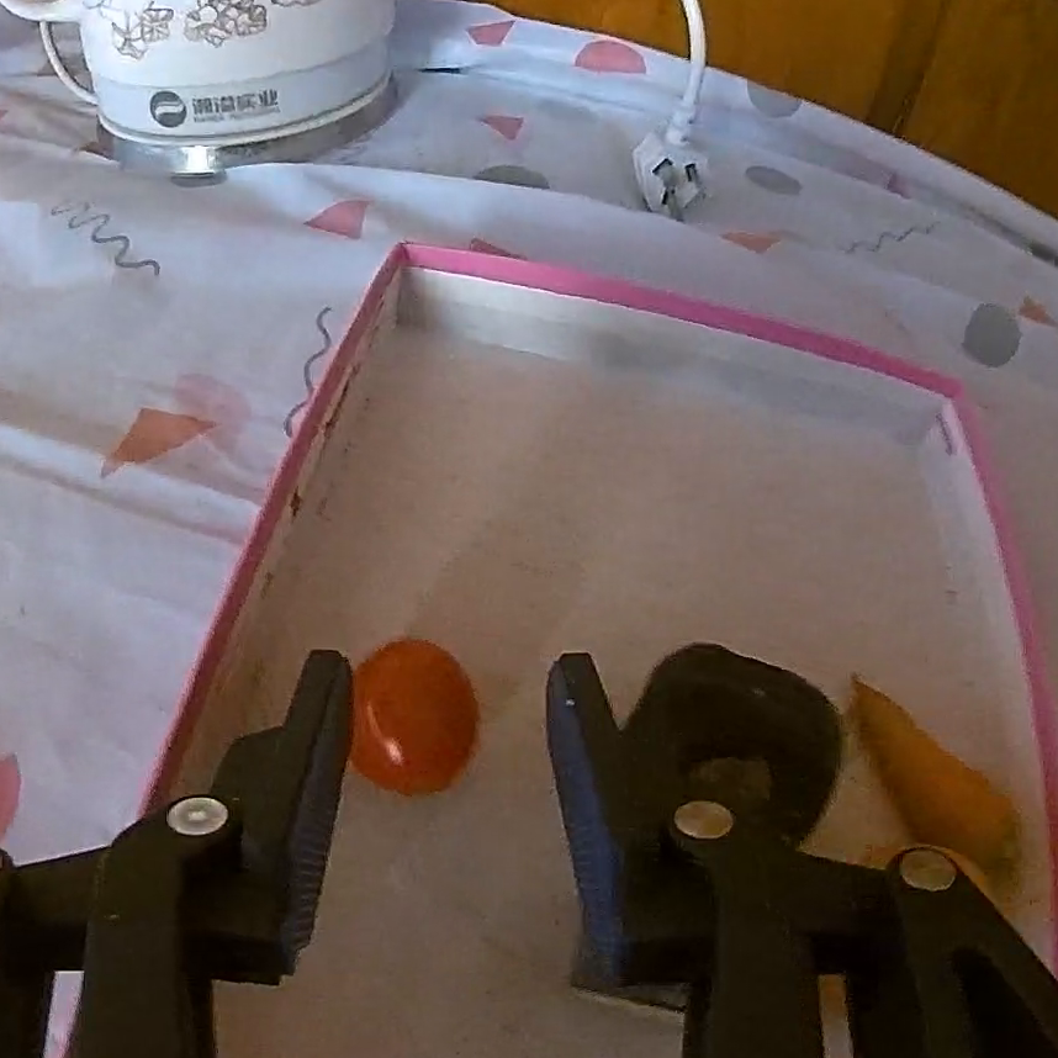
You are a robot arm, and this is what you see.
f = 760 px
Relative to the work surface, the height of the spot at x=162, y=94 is 3.5 cm.
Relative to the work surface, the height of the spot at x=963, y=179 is 1.7 cm.
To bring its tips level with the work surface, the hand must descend 3.1 cm.
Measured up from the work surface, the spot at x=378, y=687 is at 2.6 cm.
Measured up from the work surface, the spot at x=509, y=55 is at 1.9 cm.
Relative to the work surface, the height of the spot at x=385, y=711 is 2.5 cm.
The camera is 15.3 cm above the work surface.
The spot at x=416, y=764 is 2.0 cm above the work surface.
